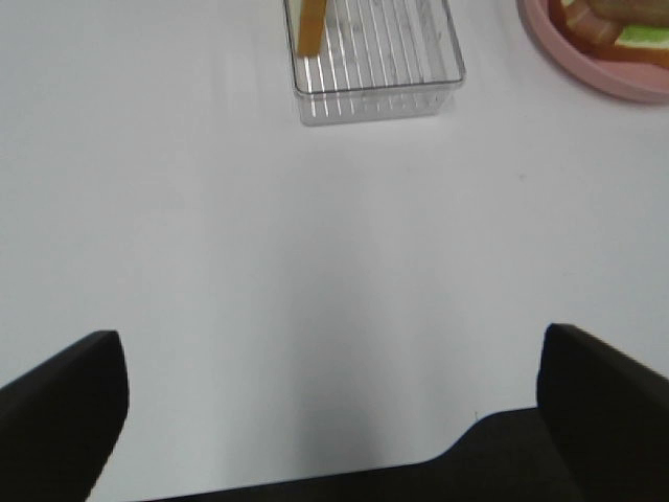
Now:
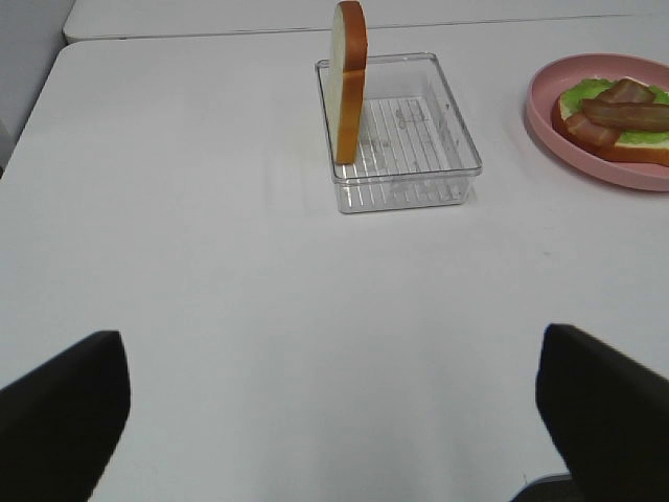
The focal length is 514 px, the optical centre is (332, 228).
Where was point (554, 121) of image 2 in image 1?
[552, 9]
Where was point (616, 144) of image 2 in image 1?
[615, 43]
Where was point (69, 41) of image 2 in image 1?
out of view
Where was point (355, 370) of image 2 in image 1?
[319, 311]
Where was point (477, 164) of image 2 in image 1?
[460, 74]
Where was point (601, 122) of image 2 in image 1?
[604, 13]
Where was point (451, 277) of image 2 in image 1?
[421, 204]
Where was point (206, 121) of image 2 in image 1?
out of view
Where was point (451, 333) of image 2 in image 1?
[417, 268]
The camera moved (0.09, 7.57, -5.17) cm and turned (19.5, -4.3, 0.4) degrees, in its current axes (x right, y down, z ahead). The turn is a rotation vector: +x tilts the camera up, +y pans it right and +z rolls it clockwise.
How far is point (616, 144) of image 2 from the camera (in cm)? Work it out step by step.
In image 1: (615, 43)
Lens distortion: small
With the camera's turn undone = (615, 43) rotated by (-19.5, 4.3, -0.4) degrees = (647, 220)
Shift in y = 220 − 144 = 76 px
Pixels from centre = 220 − 228 = -8 px
Depth = (focal length × move down − pixels from centre × move ahead) / shift = (514 × 7.57 − (-8) × (-5.17)) / 76 = (3890.98 − 41.36) / 76 = 3849.62 / 76 = 50.7 cm
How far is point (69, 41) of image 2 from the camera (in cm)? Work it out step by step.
In image 1: out of view, so can't triangulate
Depth ≈ 68.9 cm
